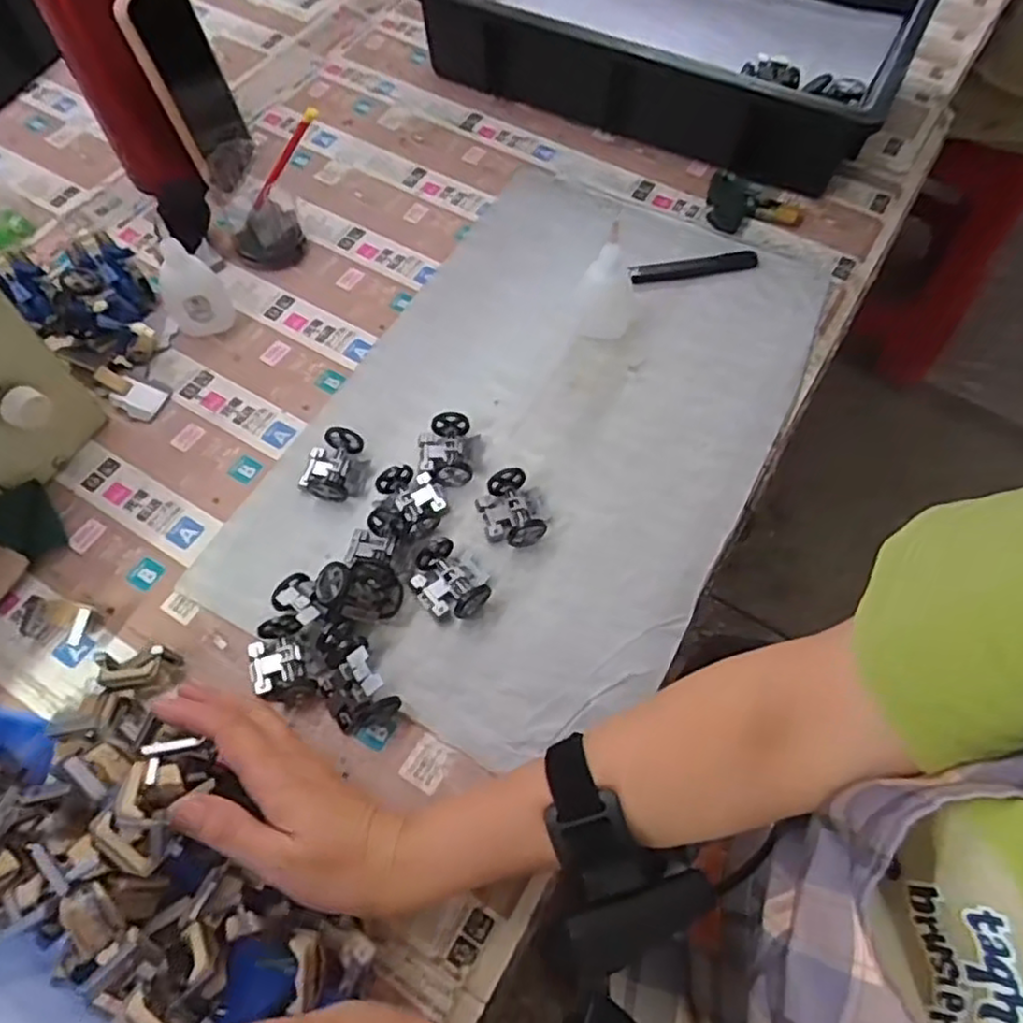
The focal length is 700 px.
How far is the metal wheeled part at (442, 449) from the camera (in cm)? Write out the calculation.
Edges: (445, 411), (445, 486)
Real size: about 5.4 cm
Size in the image = 486 - 411 = 75 px
Distance = focal length * real size / size in the image = 700 * 5.4 / 75 = 50.4 cm
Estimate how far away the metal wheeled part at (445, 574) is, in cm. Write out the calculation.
Edges: (418, 552), (477, 614)
Real size: about 5.5 cm
Size in the image = sqrt((477 - 418)^2 + (614 - 552)^2) = 86 px
Distance = focal length * real size / size in the image = 700 * 5.5 / 86 = 44.8 cm
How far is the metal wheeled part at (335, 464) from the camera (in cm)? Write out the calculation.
Edges: (351, 429), (323, 500)
Real size: about 5.4 cm
Size in the image = sqrt((351 - 323)^2 + (500 - 429)^2) = 76 px
Distance = focal length * real size / size in the image = 700 * 5.4 / 76 = 49.7 cm
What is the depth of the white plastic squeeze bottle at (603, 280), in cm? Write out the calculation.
Edges: (613, 223), (616, 339)
Real size: about 8.9 cm
Size in the image = sqrt((616 - 613)^2 + (339 - 223)^2) = 116 px
Distance = focal length * real size / size in the image = 700 * 8.9 / 116 = 53.7 cm
